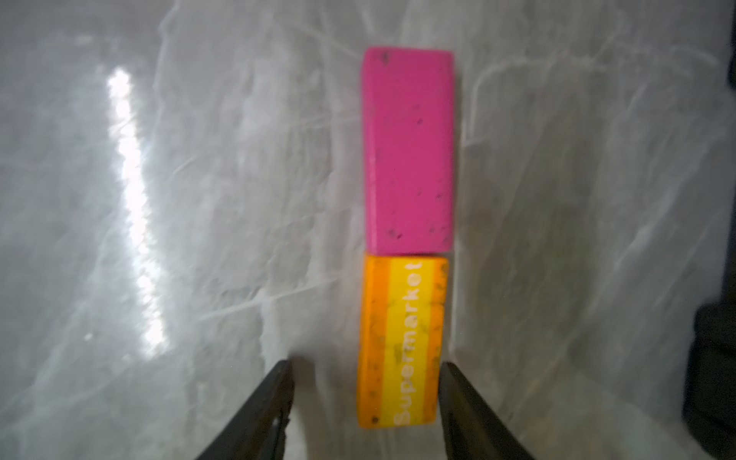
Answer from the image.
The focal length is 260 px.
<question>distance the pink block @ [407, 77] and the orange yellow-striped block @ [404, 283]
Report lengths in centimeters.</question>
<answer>Straight line: 6.2 centimeters.</answer>
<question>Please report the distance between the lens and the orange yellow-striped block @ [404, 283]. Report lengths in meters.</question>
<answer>I'd estimate 0.088 meters.</answer>
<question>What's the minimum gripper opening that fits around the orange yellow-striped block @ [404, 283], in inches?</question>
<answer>That'd be about 1.2 inches.</answer>
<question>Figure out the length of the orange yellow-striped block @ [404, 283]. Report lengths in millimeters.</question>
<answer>around 57 millimeters</answer>
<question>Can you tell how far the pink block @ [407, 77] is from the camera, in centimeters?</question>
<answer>8.1 centimeters from the camera.</answer>
